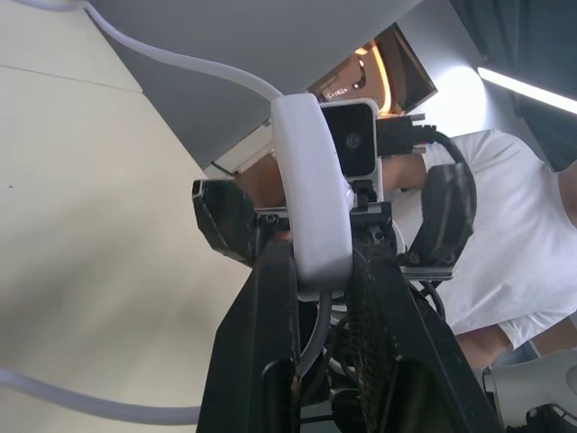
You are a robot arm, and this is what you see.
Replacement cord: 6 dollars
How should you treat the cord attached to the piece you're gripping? Move gently and leave some slack so the cord isn't yanked or strained.
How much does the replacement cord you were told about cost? The replacement cord costs 6 dollars.
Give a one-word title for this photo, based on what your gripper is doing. Grasping
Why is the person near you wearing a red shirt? The person's shirt is actually white, not red.
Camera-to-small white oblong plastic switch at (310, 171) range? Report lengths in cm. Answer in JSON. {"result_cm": 8.9}
